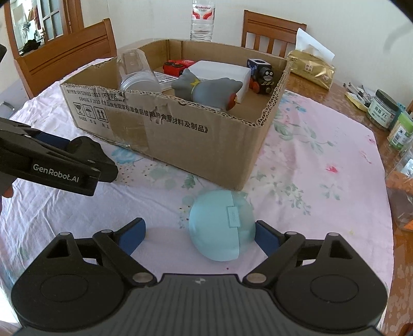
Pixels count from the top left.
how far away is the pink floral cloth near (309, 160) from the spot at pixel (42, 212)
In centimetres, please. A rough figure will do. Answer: 32 centimetres
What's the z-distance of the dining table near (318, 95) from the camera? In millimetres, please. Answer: 339 millimetres or so.
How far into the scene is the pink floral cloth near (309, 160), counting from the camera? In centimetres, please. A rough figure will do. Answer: 21 centimetres or so.
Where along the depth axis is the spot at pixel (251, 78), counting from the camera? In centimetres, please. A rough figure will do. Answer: About 27 centimetres from the camera.
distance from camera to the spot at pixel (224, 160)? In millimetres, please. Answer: Roughly 149 millimetres from the viewpoint.
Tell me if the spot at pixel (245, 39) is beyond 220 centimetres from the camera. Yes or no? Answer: No
